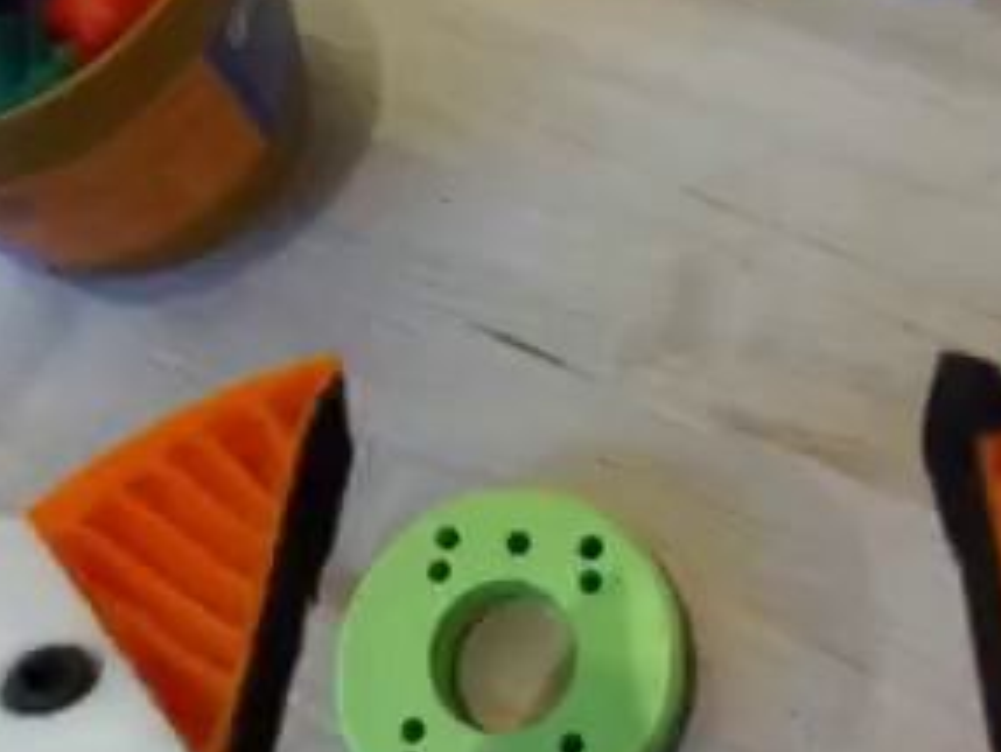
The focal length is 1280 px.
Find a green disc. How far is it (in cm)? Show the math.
Pixel: (512, 543)
Endpoints: (341, 652), (687, 652)
Size in pixels = 687 - 341 = 346 px
Physical size ~ 8.8 cm
Distance = focal length * physical size / size in pixels = 1280 * 8.8 / 346 = 32.6 cm
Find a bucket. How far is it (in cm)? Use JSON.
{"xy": [110, 180], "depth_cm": 34.5}
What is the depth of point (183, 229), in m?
0.382
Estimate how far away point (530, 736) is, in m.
0.309
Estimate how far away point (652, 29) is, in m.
0.416
